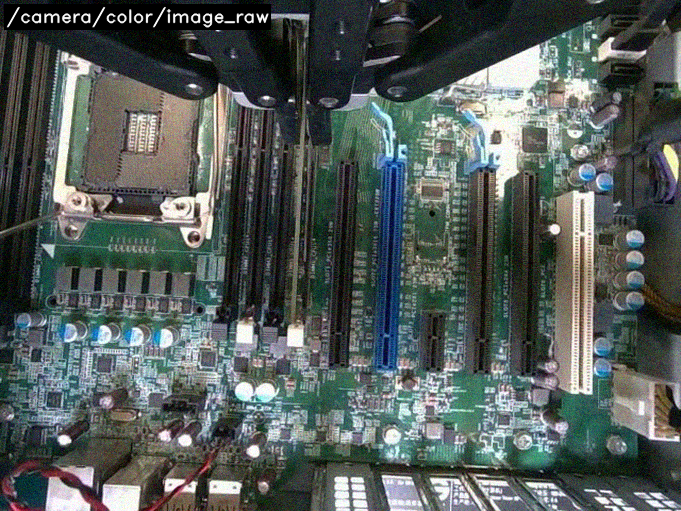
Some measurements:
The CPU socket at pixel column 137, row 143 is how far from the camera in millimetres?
190 mm.
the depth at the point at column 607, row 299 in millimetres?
186 mm.
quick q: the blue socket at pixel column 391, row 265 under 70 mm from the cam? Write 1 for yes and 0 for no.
0
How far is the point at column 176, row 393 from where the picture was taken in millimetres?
182 mm.
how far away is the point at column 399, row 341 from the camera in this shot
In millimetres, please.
185 mm.
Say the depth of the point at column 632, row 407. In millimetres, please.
168 mm.
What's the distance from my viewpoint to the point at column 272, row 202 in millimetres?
188 mm.
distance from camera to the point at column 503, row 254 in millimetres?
188 mm.
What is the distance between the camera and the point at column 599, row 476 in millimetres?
179 mm.
